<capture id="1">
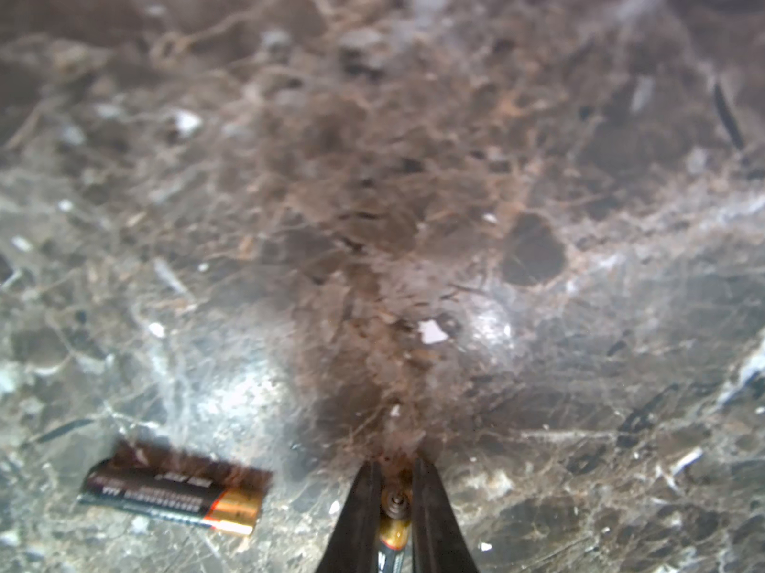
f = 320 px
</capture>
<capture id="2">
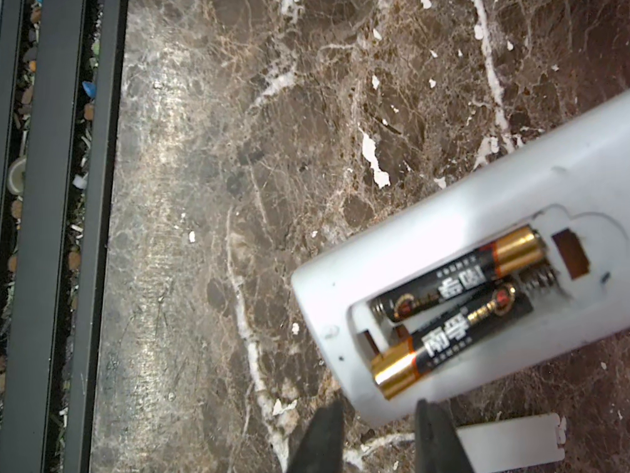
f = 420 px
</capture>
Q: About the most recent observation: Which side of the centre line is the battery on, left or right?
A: right
